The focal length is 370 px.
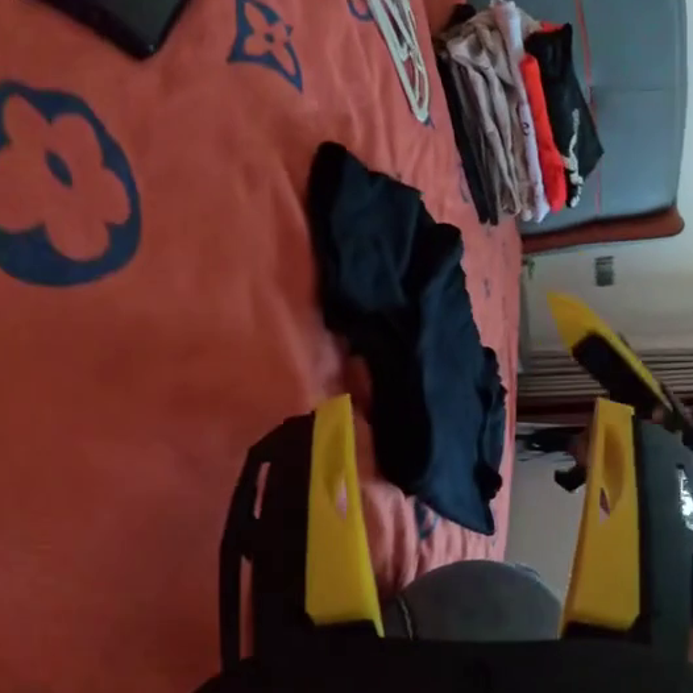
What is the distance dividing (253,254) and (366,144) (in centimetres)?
17.3

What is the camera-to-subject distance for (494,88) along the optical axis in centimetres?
48.5

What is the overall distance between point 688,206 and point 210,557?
1.873m

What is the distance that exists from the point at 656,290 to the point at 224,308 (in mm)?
2039

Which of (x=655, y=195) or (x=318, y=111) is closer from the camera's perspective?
(x=318, y=111)

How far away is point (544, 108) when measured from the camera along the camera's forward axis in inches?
19.09

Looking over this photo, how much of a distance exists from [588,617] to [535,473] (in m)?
1.873

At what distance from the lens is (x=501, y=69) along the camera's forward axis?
46.2 cm

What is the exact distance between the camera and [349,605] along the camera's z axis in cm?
6.1

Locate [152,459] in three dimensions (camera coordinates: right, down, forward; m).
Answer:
(-0.075, 0.038, 0.129)

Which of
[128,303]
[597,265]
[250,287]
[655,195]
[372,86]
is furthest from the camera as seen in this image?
[597,265]

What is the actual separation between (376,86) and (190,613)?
39.9 cm

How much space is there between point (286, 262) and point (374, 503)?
0.169 metres

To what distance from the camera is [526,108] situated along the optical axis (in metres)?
0.488

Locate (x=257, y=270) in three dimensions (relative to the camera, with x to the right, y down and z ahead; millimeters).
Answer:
(-45, -38, 186)

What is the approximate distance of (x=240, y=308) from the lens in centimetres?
17.5

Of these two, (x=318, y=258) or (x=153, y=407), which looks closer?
(x=153, y=407)

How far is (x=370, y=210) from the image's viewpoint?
0.801 ft

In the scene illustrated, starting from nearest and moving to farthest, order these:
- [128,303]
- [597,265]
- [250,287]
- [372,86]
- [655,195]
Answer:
1. [128,303]
2. [250,287]
3. [372,86]
4. [655,195]
5. [597,265]

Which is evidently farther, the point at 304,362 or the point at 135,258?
the point at 304,362

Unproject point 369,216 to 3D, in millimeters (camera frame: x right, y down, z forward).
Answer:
(12, -87, 244)

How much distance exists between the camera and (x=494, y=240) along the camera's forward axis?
31.40 inches

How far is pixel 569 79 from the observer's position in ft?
1.562
